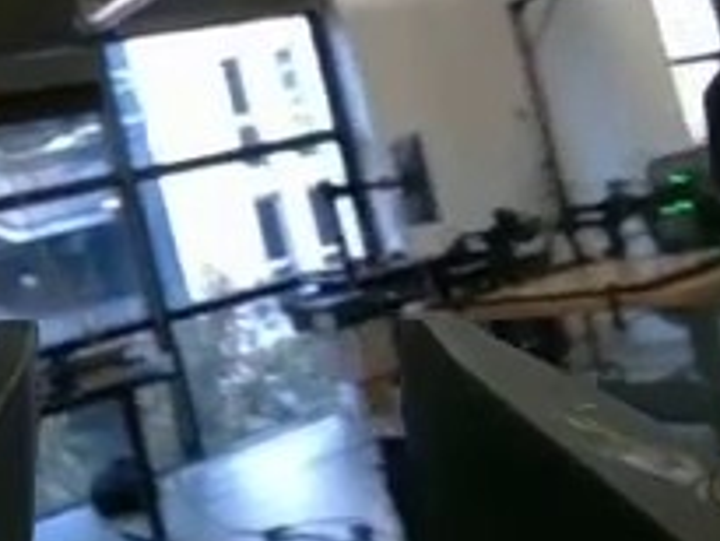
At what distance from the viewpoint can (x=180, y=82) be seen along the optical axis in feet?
16.015

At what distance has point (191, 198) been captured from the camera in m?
4.882

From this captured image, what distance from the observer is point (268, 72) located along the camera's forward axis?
5059mm

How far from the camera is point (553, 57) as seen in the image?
4.972 meters

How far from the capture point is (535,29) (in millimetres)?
5085

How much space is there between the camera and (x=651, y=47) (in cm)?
486.1

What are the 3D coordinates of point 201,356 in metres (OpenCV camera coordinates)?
(-0.680, 0.363, 4.863)

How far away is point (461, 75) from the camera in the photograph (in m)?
5.022

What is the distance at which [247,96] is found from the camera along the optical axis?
5.021 metres

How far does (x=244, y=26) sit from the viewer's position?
503.7 cm

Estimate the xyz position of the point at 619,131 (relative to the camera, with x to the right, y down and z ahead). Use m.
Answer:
(1.023, -0.572, 4.896)
